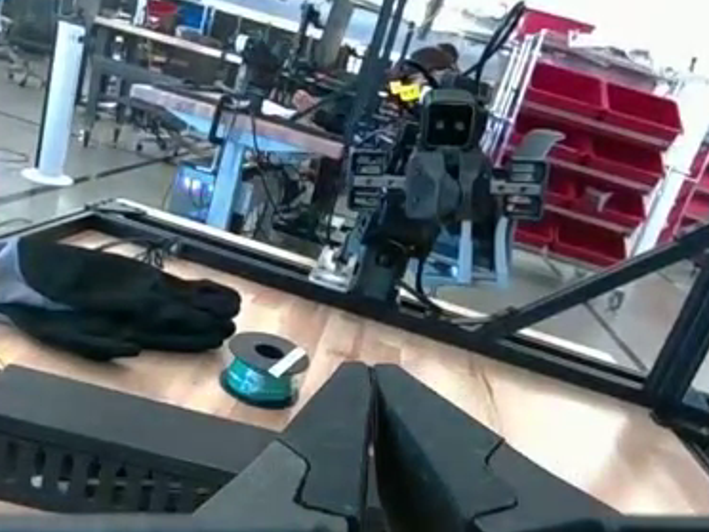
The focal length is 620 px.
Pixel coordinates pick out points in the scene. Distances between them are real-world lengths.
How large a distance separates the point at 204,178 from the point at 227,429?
2.312 meters

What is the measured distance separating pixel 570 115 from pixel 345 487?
2937 millimetres

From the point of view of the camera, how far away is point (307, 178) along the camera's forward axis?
2306mm

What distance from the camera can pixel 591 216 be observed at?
2812 mm

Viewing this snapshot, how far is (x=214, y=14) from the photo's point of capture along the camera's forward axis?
3.584m

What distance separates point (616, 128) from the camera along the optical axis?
2.773m

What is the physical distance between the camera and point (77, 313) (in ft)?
1.629

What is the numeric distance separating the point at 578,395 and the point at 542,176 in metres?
0.282

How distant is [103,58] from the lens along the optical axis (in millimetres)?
3555

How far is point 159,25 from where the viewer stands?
3.653 meters

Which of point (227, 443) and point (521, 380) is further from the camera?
point (521, 380)

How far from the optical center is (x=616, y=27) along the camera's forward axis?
3.572 meters

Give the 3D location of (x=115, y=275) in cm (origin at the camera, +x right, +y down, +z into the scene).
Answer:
(-21.4, 0.9, 53.8)

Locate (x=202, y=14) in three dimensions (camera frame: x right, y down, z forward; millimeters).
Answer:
(-890, -1467, 3594)

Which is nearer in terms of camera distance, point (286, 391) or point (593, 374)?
point (286, 391)

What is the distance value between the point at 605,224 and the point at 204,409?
8.731 ft

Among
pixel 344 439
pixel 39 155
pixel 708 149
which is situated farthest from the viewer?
pixel 708 149

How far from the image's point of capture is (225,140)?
2.026 meters

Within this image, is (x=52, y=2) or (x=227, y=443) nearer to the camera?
(x=227, y=443)

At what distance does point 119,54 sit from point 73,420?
12.323 ft

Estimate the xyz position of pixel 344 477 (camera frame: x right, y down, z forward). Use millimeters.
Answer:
(-1, 22, 64)

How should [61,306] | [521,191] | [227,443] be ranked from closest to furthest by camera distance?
[227,443] < [61,306] < [521,191]

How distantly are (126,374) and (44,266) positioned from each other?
4.92 inches
